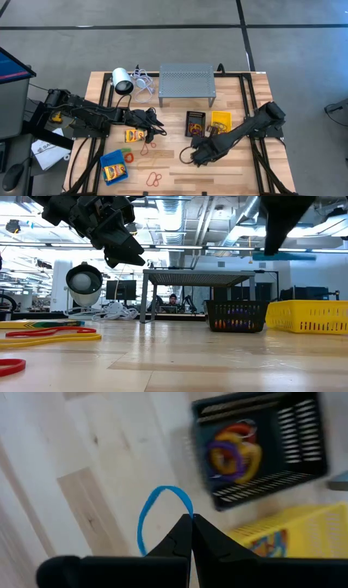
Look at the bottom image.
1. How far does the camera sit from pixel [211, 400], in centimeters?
17.1 centimeters
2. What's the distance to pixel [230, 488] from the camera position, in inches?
9.0 inches
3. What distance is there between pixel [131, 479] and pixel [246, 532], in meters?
0.155 meters
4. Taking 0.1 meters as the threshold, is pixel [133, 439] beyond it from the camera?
yes
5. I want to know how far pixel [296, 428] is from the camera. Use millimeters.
226 millimeters
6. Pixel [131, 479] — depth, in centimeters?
21.5 centimeters
